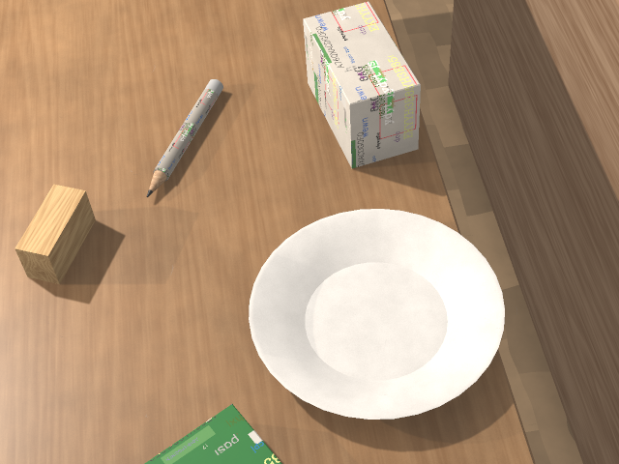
The depth of point (274, 345) is 750 mm.
The block at pixel (55, 234) and the plate at pixel (376, 314) are 257 mm apart.
The distance between the lens and the box at pixel (362, 84) is 831 mm.
Of point (547, 304) and the block at pixel (55, 234), the camera is closer to the block at pixel (55, 234).
The distance from the camera to the marker at pixel (185, 134) is 895 mm.
Point (117, 65) is farther from the camera than point (31, 245) by 183 mm.
The estimated depth of the plate at pixel (376, 314) from the camera is 777 mm.
